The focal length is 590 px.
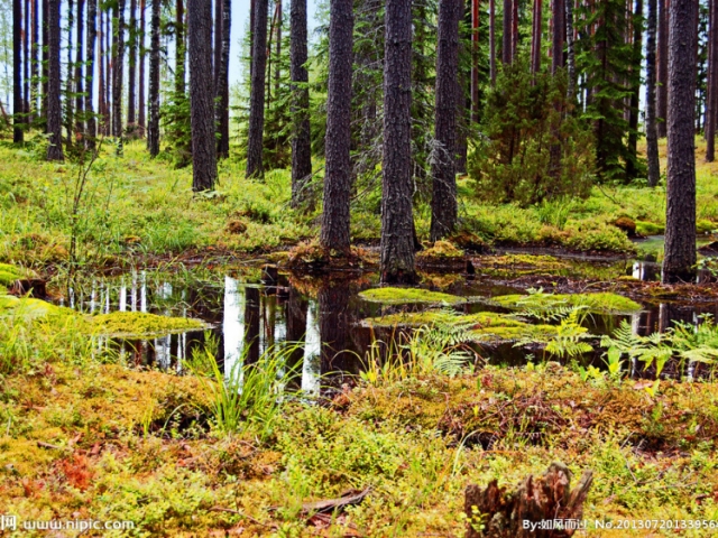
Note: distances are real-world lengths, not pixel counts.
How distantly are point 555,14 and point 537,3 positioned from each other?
5663mm

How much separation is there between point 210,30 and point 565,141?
1392 centimetres

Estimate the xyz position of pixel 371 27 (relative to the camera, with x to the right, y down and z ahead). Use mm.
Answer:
(331, -6203, 15102)

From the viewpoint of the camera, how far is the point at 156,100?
81.8 feet

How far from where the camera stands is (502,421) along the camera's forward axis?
12.9ft

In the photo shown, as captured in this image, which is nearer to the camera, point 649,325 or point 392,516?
point 392,516

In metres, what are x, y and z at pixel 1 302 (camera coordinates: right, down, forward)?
(-3.07, 0.28, 5.06)

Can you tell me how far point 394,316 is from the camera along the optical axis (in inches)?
295

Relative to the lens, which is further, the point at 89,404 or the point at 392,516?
the point at 89,404

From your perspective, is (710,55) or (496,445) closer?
(496,445)

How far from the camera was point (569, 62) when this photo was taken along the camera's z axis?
22594mm

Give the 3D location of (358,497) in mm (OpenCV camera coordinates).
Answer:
(-3, 1088, 2805)

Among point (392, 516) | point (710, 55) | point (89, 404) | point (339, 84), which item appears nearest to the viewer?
point (392, 516)

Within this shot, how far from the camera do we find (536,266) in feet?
40.7

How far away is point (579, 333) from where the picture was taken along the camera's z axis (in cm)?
543

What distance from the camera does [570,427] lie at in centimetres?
382

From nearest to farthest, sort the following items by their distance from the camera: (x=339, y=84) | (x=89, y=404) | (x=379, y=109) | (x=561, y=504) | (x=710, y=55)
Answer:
(x=561, y=504) → (x=89, y=404) → (x=339, y=84) → (x=379, y=109) → (x=710, y=55)

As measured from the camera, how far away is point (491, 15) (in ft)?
90.2

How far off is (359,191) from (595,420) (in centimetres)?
1219

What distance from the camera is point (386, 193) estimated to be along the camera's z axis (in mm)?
9984

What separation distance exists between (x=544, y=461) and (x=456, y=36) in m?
11.7

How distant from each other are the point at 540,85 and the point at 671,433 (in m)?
15.4

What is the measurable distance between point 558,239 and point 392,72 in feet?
26.5
